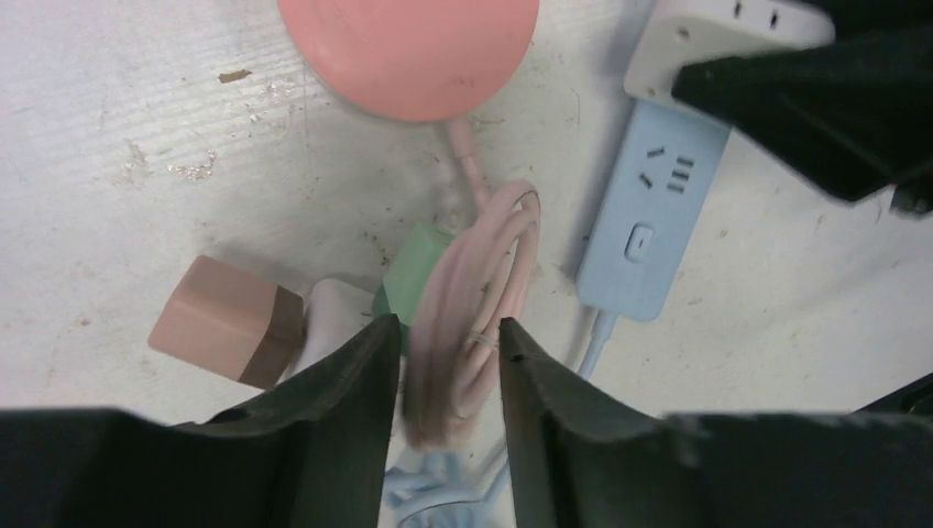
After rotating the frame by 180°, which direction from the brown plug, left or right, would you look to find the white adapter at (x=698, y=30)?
left
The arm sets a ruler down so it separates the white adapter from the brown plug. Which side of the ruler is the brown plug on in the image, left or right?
left
